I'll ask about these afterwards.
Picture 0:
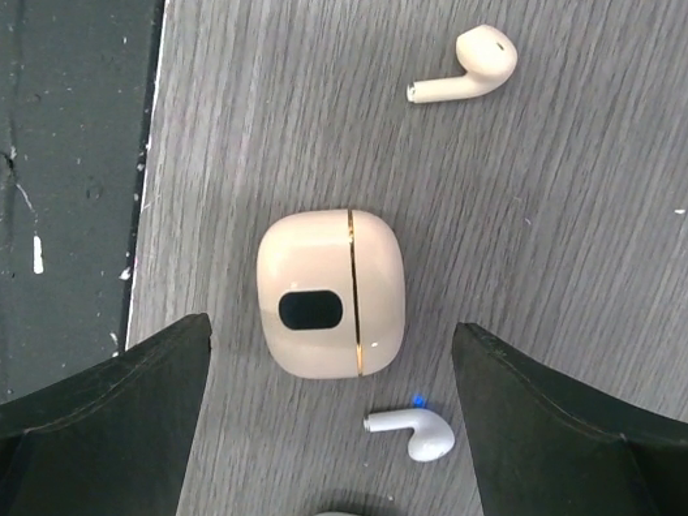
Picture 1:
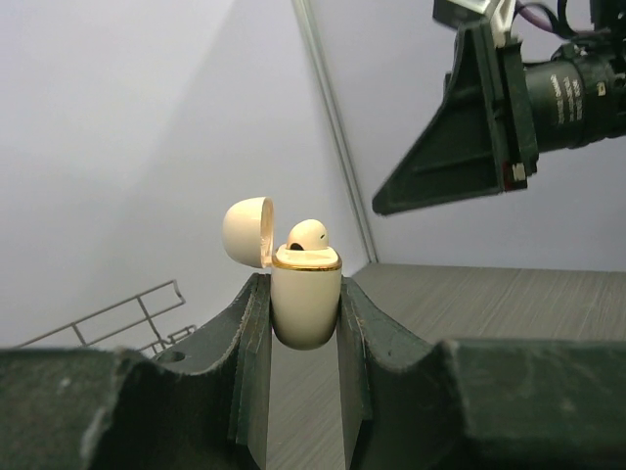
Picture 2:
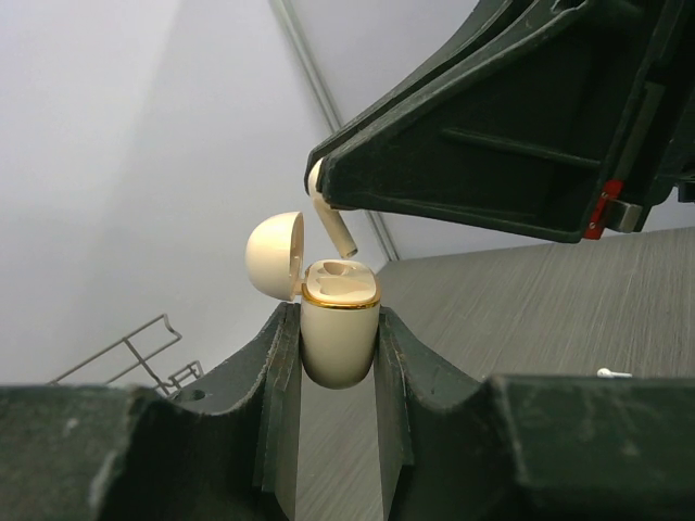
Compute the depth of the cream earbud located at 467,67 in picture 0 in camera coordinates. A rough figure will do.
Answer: Relative to the camera, the cream earbud located at 467,67 in picture 0 sits at a depth of 0.15 m.
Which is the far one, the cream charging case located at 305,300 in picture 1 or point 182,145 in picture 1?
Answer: Comparing point 182,145 in picture 1 and the cream charging case located at 305,300 in picture 1, the more distant object is point 182,145 in picture 1.
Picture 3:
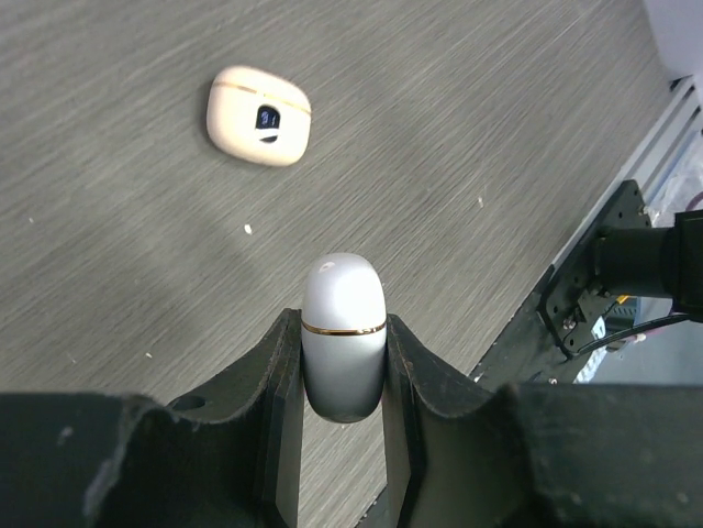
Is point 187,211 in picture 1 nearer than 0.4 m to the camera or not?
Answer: no
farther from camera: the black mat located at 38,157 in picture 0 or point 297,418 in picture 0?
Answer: Between the black mat located at 38,157 in picture 0 and point 297,418 in picture 0, the greater distance from the camera belongs to point 297,418 in picture 0.
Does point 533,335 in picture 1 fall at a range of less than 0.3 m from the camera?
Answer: no
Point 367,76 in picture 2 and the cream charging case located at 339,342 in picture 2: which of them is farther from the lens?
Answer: Seen from the camera, of point 367,76 in picture 2 and the cream charging case located at 339,342 in picture 2 the further one is point 367,76 in picture 2.
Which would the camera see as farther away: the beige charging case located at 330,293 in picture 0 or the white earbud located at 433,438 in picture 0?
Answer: When the beige charging case located at 330,293 in picture 0 and the white earbud located at 433,438 in picture 0 are compared by camera distance, the farther is the white earbud.
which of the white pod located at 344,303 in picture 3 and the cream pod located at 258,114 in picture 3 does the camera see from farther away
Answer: Between the cream pod located at 258,114 in picture 3 and the white pod located at 344,303 in picture 3, the one that lies farther from the camera is the cream pod.
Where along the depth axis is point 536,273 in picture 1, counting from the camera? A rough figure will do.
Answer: From the lens, point 536,273 in picture 1 is about 0.76 m away.
